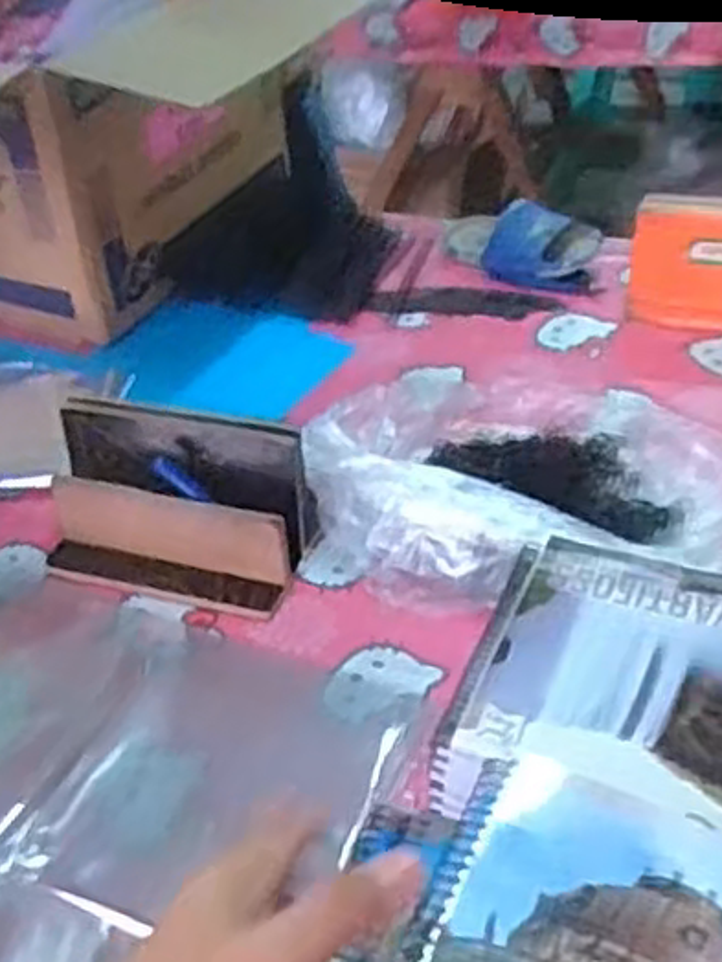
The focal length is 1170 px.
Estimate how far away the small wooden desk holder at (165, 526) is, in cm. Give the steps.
Opposite edges: (50, 486), (317, 528)
True size: about 20.9 cm
Apparent size = sqrt((317 - 50)^2 + (528 - 486)^2) = 270 px
Depth = focal length * true size / apparent size = 1170 * 20.9 / 270 = 90.6 cm
